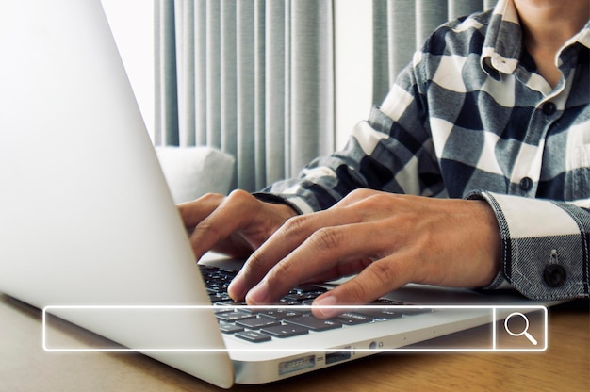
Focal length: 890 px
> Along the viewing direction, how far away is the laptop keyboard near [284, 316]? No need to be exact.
19 inches or so.
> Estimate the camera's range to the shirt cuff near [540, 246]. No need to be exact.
23 inches.
